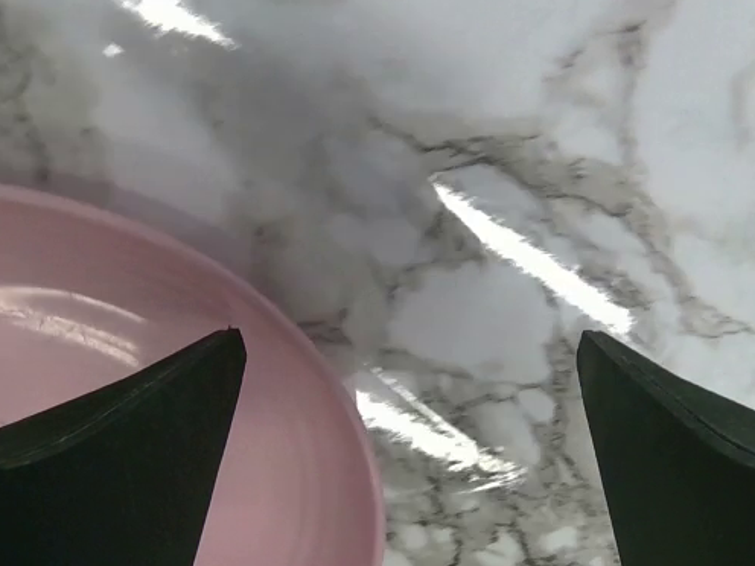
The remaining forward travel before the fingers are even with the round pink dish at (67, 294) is 1.0cm.
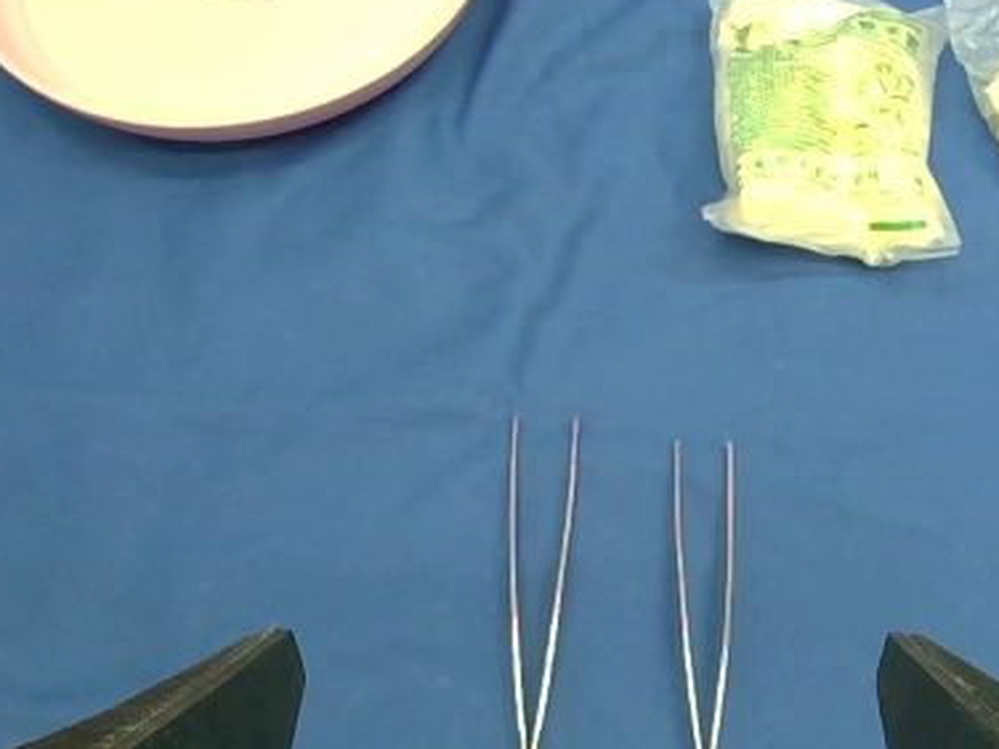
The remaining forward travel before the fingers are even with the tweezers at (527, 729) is 7.0cm.
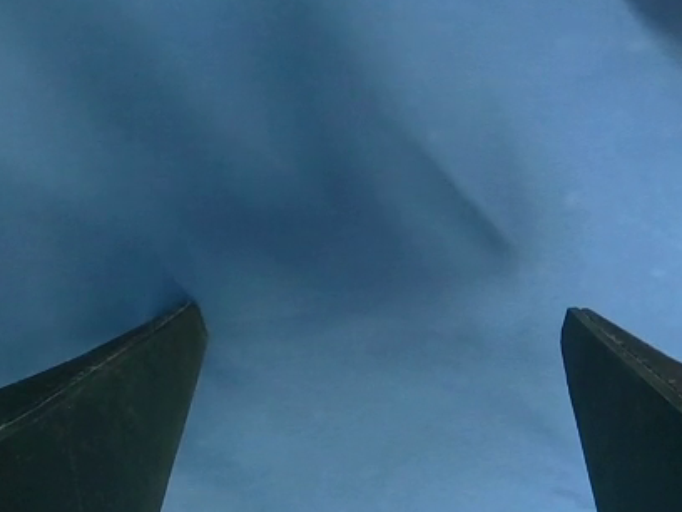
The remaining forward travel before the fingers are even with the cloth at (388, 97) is 3.4cm.
